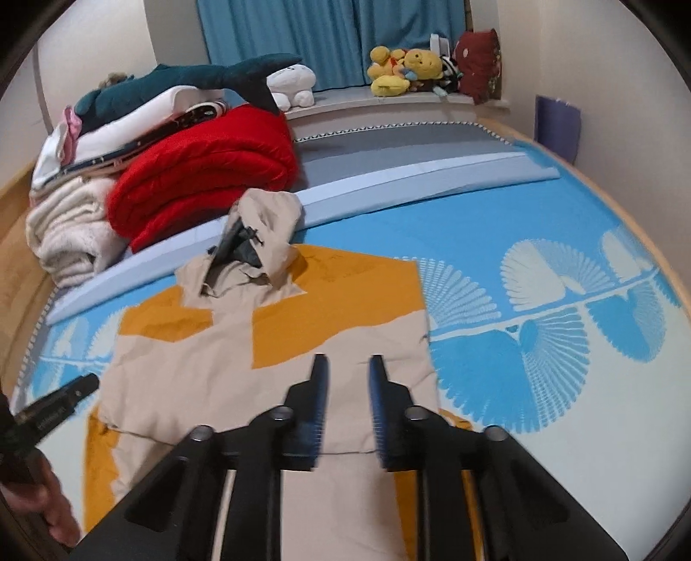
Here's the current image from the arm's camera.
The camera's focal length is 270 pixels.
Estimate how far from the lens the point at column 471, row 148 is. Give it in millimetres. about 722 millimetres
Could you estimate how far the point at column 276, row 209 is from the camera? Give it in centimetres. about 48.4 centimetres
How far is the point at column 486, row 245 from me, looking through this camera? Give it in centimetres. about 42.2 centimetres
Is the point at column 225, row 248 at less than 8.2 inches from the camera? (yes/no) no
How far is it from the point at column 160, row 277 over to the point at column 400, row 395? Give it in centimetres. about 62.7 centimetres
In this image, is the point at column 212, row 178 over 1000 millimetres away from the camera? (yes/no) no
